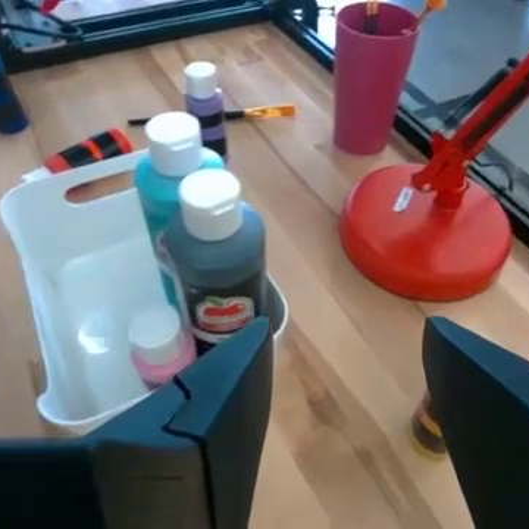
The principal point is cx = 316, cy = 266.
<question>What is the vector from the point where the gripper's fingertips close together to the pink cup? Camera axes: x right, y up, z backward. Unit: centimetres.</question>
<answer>(4.2, 19.7, -31.1)</answer>
